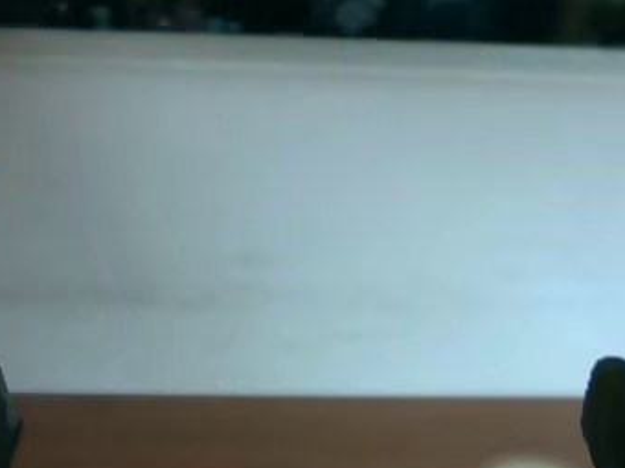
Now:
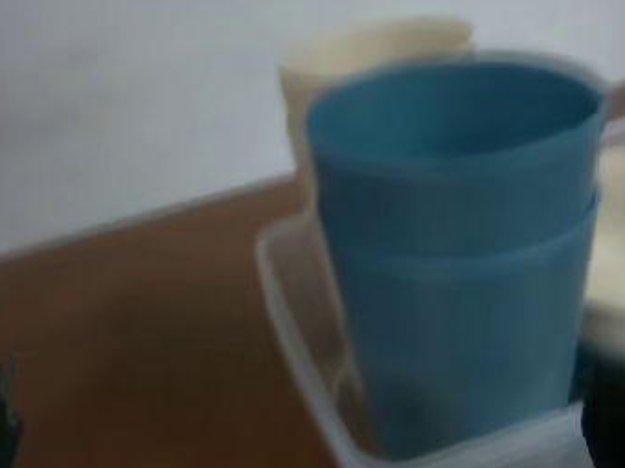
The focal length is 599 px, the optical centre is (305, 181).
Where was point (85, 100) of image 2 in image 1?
[247, 286]
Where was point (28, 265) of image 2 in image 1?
[153, 414]
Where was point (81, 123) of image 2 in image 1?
[237, 304]
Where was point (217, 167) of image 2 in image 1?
[342, 369]
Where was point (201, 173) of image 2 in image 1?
[326, 369]
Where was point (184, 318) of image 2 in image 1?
out of view
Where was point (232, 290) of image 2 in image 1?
out of view
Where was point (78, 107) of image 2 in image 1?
[239, 290]
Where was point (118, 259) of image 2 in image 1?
[235, 445]
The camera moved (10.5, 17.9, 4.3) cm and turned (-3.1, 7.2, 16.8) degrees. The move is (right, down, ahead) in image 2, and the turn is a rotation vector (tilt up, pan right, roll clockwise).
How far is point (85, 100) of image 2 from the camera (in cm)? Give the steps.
Same point in image 1: (247, 286)
Lens distortion: small
Without the rotation = (247, 286) rotated by (3.1, -7.2, -16.8) degrees = (200, 278)
Disparity in y = 278 - 100 = 178 px
Pixels from centre = 278 - 181 = 97 px
Depth = (focal length * move down - pixels from centre * move ahead) / disparity = (599 * 17.9 - 97 * 4.3) / 178 = (10722.1 - 417.1) / 178 = 10305 / 178 = 57.9 cm
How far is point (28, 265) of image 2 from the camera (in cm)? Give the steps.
Same point in image 1: (153, 414)
Lens distortion: small
Without the rotation = (153, 414) rotated by (3.1, -7.2, -16.8) degrees = (147, 430)
Disparity in y = 430 - 265 = 165 px
Pixels from centre = 430 - 181 = 249 px
Depth = (focal length * move down - pixels from centre * move ahead) / disparity = (599 * 17.9 - 249 * 4.3) / 165 = (10722.1 - 1070.7) / 165 = 9651.4 / 165 = 58.5 cm
